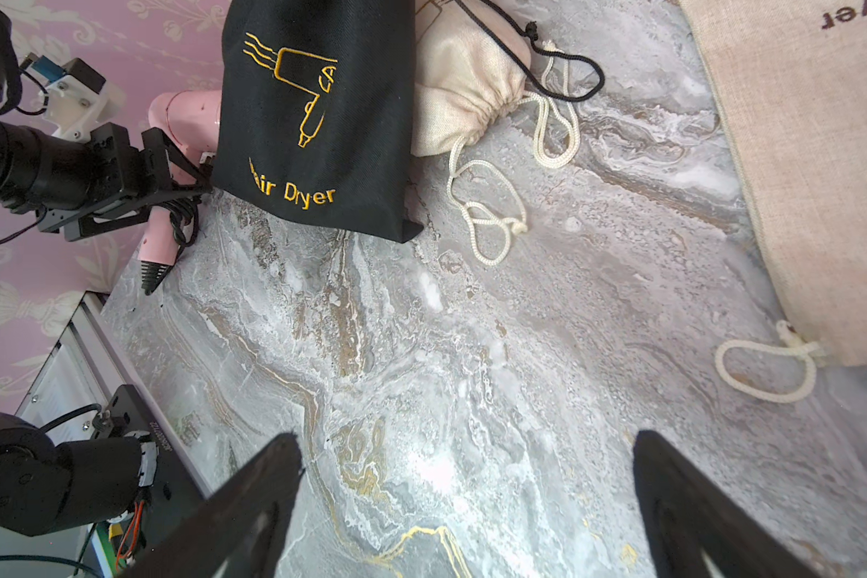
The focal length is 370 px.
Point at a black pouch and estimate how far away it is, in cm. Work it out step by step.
Pixel: (316, 117)
Edges: (223, 82), (413, 82)
Apparent span = 413 - 223 = 190 px
Physical span ~ 14.1 cm
Distance from the camera = focal length * physical span / apparent span = 370 * 14.1 / 190 = 27.5 cm
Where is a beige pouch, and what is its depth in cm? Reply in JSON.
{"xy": [840, 28], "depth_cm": 21.5}
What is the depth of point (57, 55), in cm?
43.6
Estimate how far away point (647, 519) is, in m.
0.09
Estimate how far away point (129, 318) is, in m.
0.46
